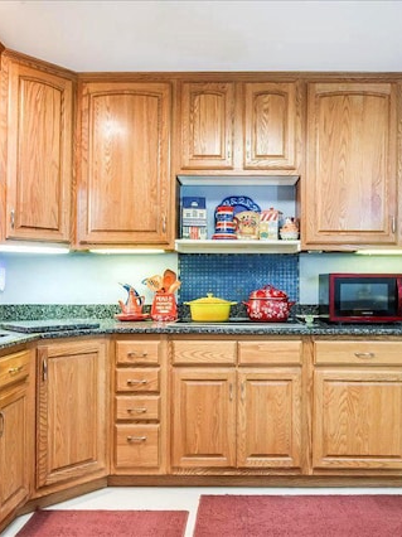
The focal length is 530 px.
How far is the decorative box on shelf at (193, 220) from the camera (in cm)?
315.6
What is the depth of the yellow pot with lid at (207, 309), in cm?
309.2
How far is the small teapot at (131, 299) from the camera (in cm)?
315.2
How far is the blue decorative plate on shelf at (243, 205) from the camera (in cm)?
328.1
